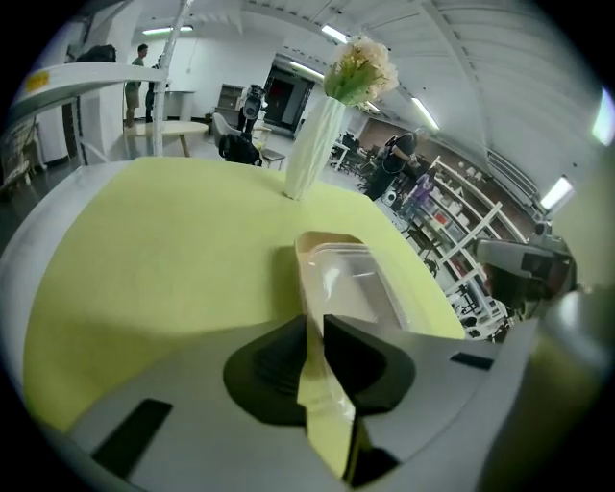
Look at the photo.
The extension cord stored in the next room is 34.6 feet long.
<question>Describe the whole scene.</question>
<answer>A gripper is working over a yellow tabletop that has a pale vase of flowers and a shallow tray with a clear plastic part on it. Behind the table is a large white room with shelves, chairs, equipment and a few people. Long ceiling lights brighten the room.</answer>
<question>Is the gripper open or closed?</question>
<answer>Nearly closed</answer>
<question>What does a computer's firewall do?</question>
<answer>It monitors network traffic and blocks connections that its rules don't allow.</answer>
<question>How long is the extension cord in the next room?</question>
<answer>The extension cord is 34.6 feet long.</answer>
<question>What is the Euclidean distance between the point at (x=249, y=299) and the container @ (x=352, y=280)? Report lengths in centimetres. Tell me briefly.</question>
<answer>Best guess: 14.5 centimeters.</answer>
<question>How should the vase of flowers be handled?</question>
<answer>Gently, keeping it upright</answer>
